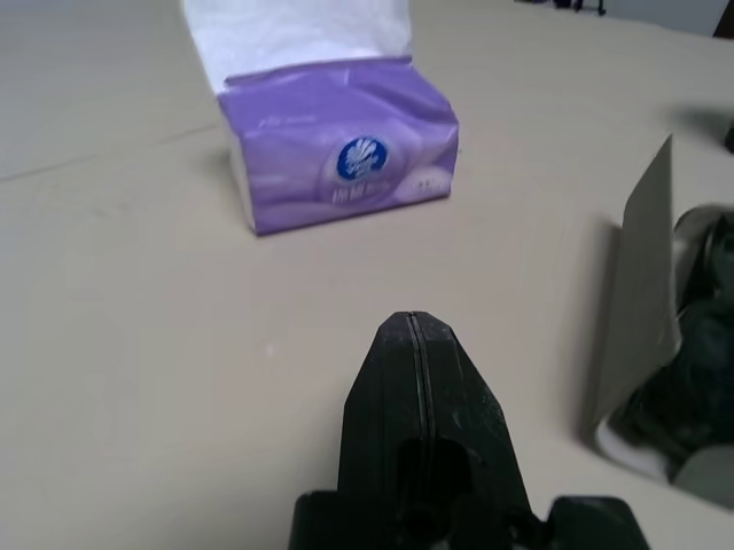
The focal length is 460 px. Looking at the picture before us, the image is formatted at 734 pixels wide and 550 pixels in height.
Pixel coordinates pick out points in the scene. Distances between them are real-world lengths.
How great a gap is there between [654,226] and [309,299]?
0.458 feet

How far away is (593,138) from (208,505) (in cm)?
34.7

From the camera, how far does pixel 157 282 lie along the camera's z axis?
0.210 metres

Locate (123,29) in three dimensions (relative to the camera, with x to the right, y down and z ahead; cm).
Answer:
(-32.2, -32.8, 58.1)

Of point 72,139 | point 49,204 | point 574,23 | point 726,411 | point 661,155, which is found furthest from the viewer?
point 574,23

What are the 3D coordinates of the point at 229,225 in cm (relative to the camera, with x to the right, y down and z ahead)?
(-7.6, -2.9, 24.7)

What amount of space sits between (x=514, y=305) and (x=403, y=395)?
0.133 m

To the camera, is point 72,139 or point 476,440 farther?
point 72,139

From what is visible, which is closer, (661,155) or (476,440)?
(476,440)

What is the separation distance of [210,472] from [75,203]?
0.661 feet

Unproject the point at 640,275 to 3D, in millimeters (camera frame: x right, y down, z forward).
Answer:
(95, -1, 155)

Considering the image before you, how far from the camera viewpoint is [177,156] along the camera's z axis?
30.9 cm

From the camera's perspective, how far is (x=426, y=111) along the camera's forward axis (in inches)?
9.23

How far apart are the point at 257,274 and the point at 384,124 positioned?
98mm

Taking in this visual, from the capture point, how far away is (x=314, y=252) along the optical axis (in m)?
0.228

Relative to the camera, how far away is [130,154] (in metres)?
0.311

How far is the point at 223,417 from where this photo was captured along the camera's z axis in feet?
0.515

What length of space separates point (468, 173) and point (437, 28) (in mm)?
412

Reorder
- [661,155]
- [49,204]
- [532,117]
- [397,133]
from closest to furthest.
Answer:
[661,155] < [397,133] < [49,204] < [532,117]

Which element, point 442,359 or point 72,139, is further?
point 72,139

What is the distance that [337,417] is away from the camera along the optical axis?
15.8 cm

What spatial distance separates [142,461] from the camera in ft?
0.475

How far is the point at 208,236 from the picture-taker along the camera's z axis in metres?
0.238
